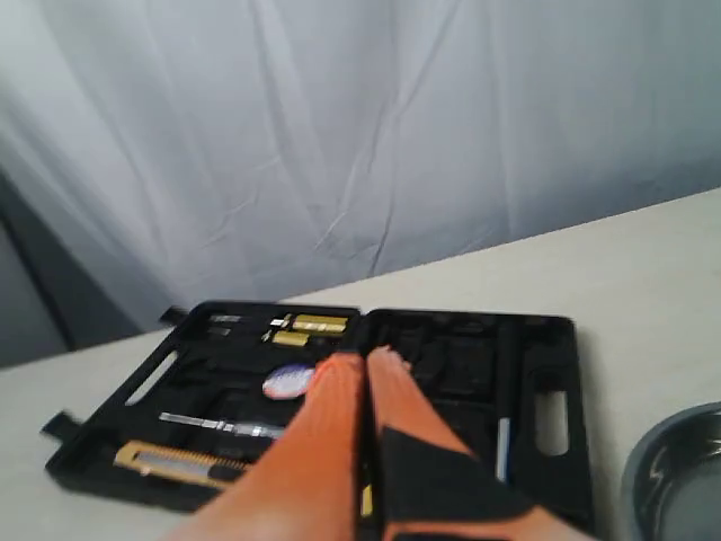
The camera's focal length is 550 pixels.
Camera-to-spot at pixel [386, 115] range? No need to be exact. Answer in a sentence. Answer: The spot at pixel [386, 115] appears at a camera distance of 73 centimetres.
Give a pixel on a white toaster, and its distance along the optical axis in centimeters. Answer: I can't tell, because I don't see any white toaster.
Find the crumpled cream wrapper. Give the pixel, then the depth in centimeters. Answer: I can't answer that: there isn't a crumpled cream wrapper in the photo.
Do you have the open tool case in sight? True or false? Answer: True
